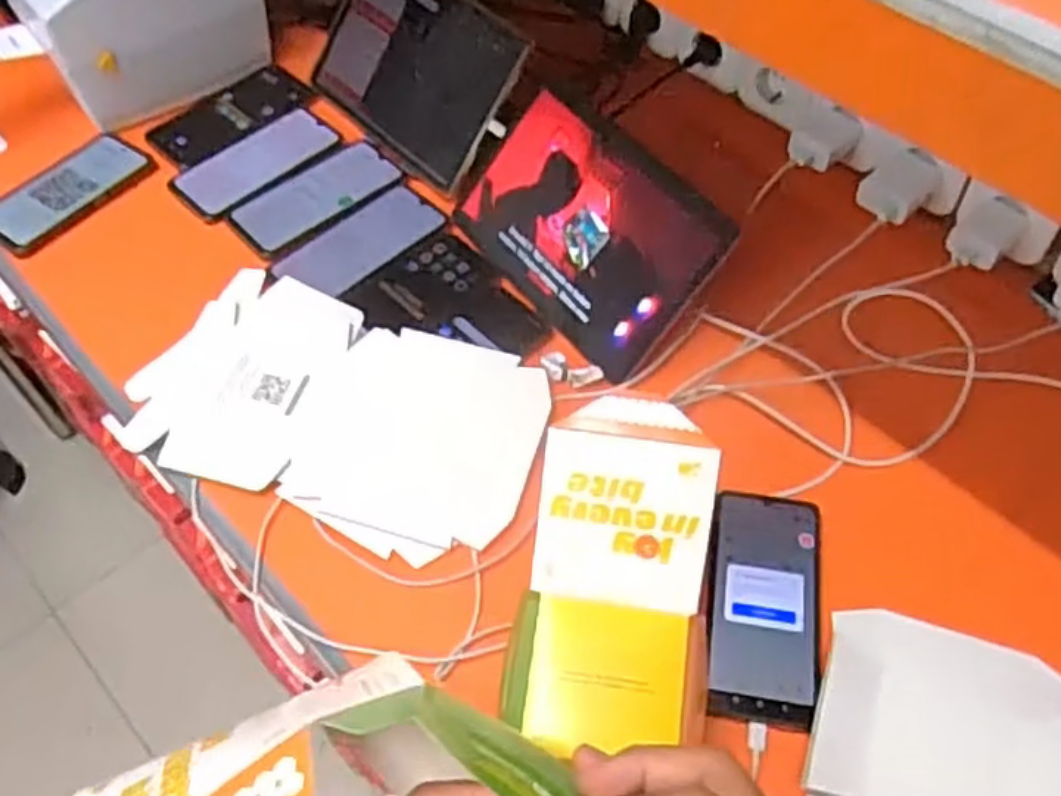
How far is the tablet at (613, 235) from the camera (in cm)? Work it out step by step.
Opposite edges: (496, 152), (685, 307)
Real size across the view ≈ 21.4 cm
Size in the image = √((685 - 496)² + (307 - 152)²) = 244 px
Focal length ≈ 930 px
Depth = focal length × real size / size in the image = 930 × 21.4 / 244 = 81.6 cm
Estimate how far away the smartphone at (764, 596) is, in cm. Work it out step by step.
Opposite edges: (762, 494), (762, 724)
Real size across the view ≈ 16.3 cm
Size in the image = 724 - 494 = 230 px
Depth = focal length × real size / size in the image = 930 × 16.3 / 230 = 65.9 cm
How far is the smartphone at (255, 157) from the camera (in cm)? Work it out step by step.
Opposite edges: (187, 203), (327, 126)
Real size across the view ≈ 16.4 cm
Size in the image = √((327 - 187)² + (203 - 126)²) = 160 px
Depth = focal length × real size / size in the image = 930 × 16.4 / 160 = 95.3 cm
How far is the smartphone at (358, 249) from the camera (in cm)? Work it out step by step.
Opposite edges: (272, 272), (445, 218)
Real size across the view ≈ 17.1 cm
Size in the image = √((445 - 272)² + (272 - 218)²) = 181 px
Depth = focal length × real size / size in the image = 930 × 17.1 / 181 = 87.9 cm
